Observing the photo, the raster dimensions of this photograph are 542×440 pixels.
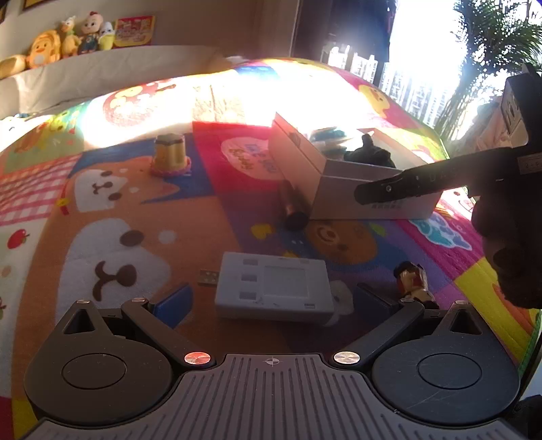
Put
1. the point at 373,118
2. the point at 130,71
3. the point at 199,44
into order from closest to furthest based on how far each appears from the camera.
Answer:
the point at 373,118 → the point at 130,71 → the point at 199,44

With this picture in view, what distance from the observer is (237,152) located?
384mm

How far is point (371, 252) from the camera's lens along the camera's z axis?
0.241 metres

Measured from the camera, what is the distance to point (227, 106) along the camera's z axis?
423 millimetres

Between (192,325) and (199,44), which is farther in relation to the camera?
(199,44)

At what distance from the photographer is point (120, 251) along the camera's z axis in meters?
0.186

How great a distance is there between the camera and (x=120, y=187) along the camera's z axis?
0.262m

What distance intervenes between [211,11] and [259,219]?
1.610 m

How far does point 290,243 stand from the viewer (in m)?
0.231

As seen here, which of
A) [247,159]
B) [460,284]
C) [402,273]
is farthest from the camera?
[247,159]

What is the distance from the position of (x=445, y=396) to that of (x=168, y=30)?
1754mm

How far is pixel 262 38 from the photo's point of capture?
3.824 feet

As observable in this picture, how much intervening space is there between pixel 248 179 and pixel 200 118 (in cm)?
18.6

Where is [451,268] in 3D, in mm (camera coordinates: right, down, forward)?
(211, 53, 239)

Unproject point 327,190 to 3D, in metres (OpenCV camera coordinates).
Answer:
(0.056, -0.033, 0.248)

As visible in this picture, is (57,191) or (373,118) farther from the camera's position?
(373,118)

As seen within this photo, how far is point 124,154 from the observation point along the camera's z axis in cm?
33.1

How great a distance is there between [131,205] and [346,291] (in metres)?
0.225

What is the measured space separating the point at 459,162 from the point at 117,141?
0.460 metres

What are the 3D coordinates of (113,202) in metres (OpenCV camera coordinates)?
(-0.171, -0.023, 0.236)

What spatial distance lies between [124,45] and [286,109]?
140.1 centimetres

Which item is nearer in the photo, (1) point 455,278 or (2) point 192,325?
(2) point 192,325

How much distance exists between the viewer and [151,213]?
0.766 ft
